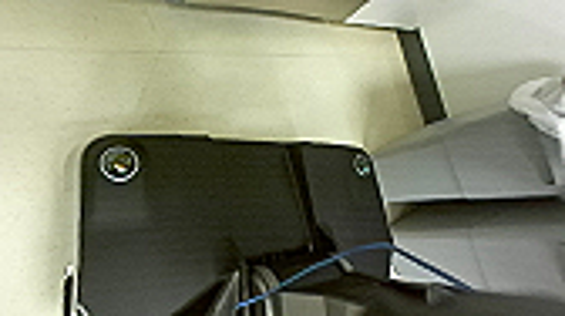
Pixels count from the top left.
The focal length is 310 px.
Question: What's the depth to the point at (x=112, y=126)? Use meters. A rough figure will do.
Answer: 0.76 m

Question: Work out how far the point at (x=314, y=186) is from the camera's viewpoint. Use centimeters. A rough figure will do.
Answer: 67 cm

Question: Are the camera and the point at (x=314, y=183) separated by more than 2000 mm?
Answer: No

